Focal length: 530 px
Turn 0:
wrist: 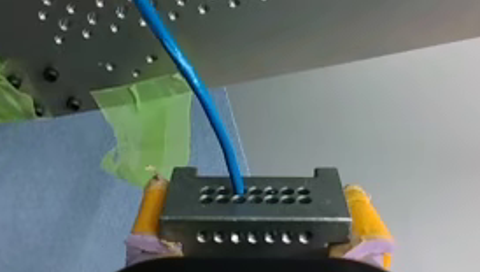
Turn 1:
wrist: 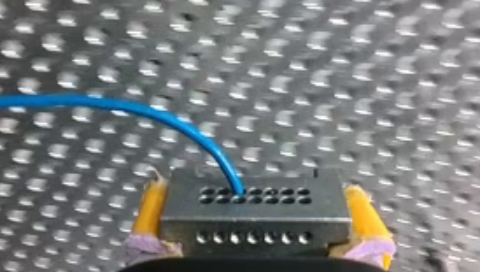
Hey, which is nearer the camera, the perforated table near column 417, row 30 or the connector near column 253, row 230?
connector

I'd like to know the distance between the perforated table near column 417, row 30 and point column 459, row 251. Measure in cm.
15

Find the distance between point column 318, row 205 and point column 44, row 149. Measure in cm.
20

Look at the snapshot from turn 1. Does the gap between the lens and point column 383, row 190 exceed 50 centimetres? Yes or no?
no

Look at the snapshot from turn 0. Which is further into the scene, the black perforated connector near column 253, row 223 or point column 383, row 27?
point column 383, row 27

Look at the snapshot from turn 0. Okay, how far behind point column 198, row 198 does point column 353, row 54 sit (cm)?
24

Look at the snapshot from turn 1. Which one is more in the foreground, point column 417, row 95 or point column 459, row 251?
point column 417, row 95

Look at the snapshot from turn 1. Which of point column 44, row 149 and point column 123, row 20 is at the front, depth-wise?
point column 123, row 20

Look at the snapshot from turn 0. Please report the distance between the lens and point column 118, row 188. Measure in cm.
57

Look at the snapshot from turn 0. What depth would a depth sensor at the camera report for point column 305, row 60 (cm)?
36

